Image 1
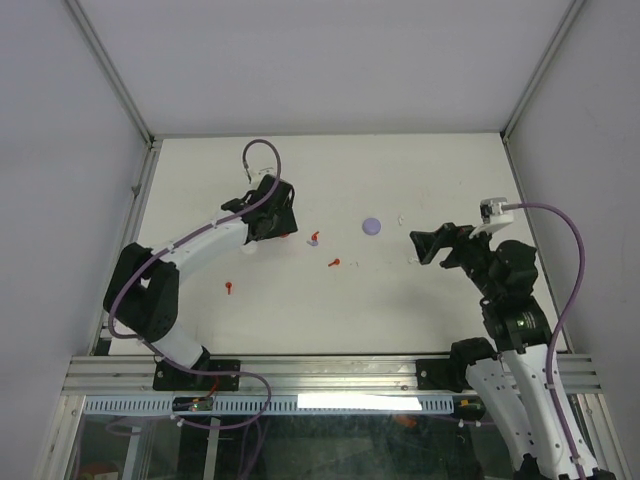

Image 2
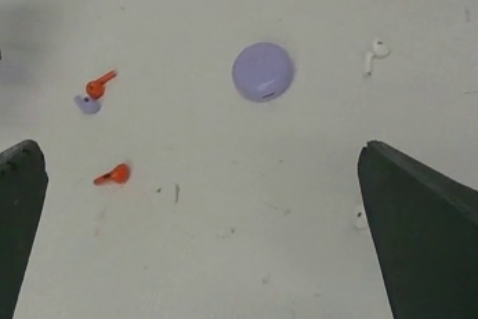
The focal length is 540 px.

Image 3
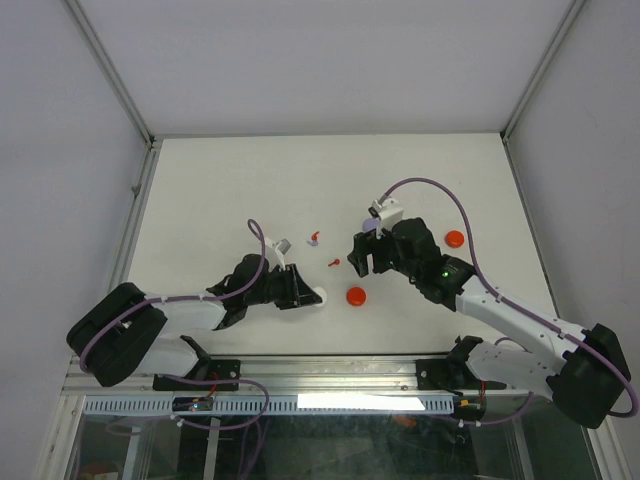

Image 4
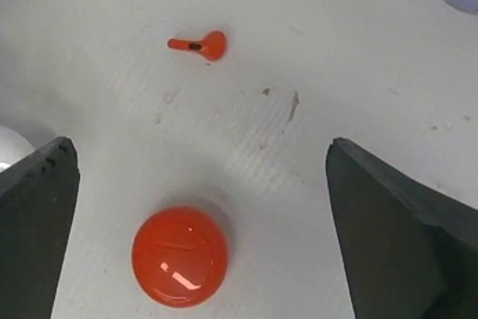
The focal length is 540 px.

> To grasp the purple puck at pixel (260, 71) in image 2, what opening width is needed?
2.0 inches.
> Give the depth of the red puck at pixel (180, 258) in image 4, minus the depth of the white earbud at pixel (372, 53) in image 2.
-6.4 inches.
